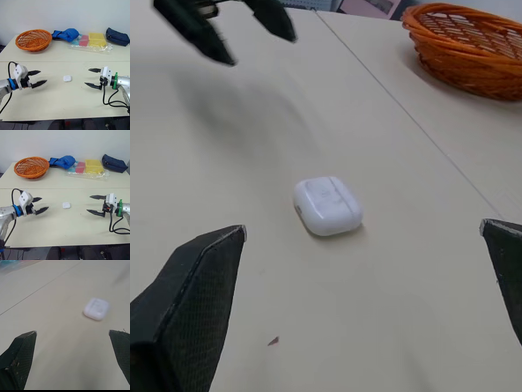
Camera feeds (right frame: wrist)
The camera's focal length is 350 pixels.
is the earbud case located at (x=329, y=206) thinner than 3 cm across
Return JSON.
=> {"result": false}
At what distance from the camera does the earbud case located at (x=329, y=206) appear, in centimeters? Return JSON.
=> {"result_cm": 24.4}
